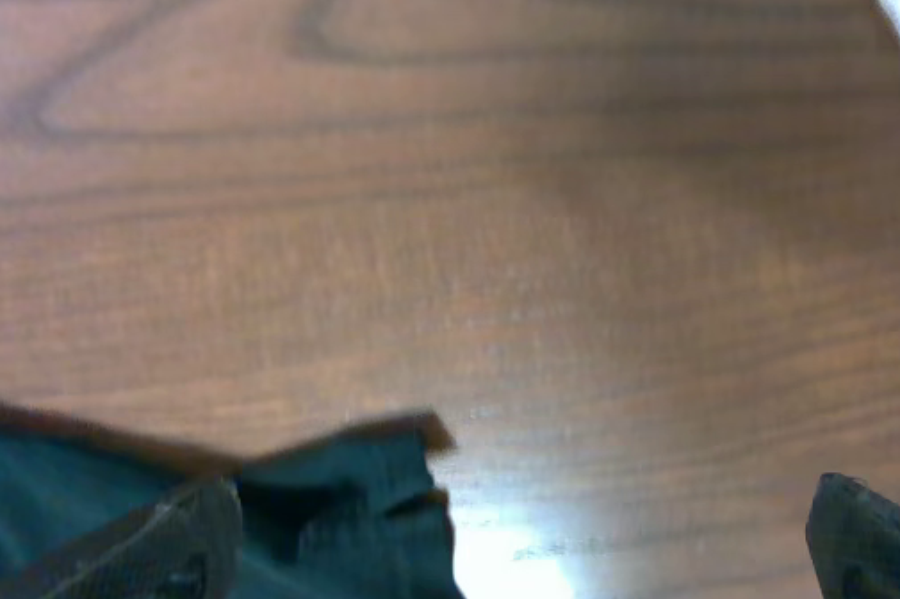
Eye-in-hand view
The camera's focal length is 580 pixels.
- Should the hand be moved left or right to match up with the fabric at (346, 548)?
- left
- Approach-axis distance from fingertips to the fabric at (346, 548), please. A rough figure will do. Say it as you would aloud.
- eighty-seven millimetres
- Based on the wrist camera, what up or down move of the end effector aligns it with the fabric at (346, 548)? A rough figure will do. Say it as you would aloud.
- down by one hundred one millimetres
